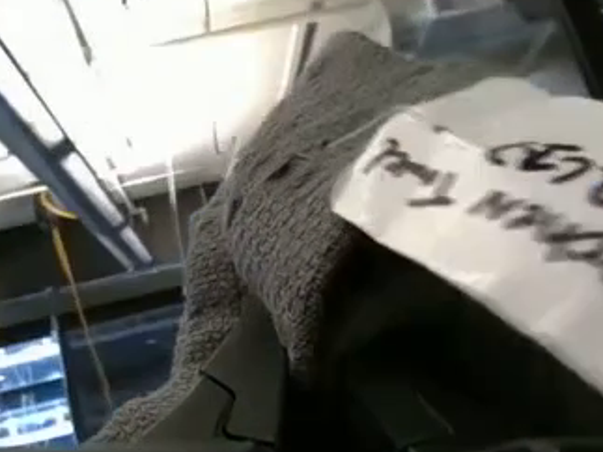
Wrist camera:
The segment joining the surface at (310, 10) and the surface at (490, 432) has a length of 3332 mm.
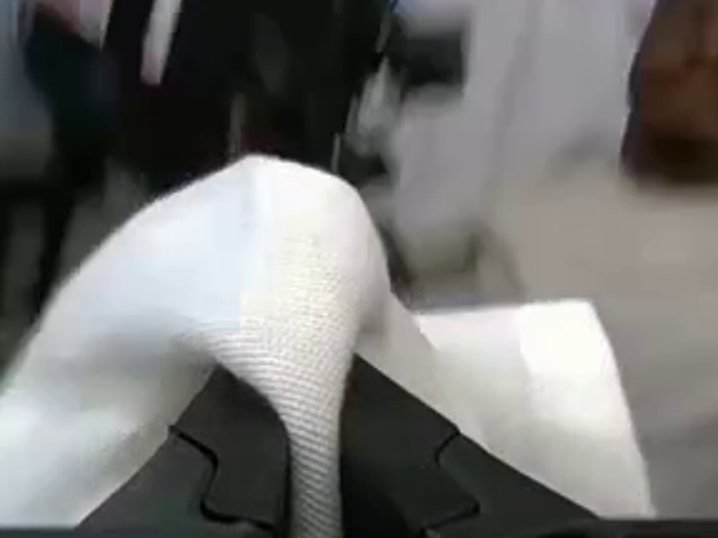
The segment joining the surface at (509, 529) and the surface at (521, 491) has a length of 7 mm.
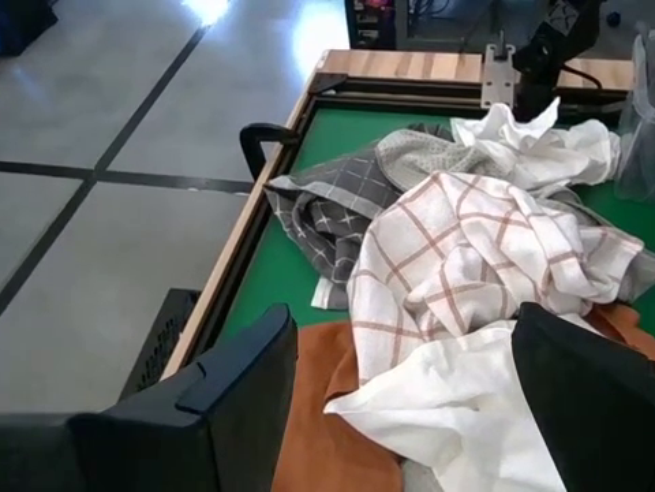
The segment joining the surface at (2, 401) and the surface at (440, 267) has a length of 1613 mm.
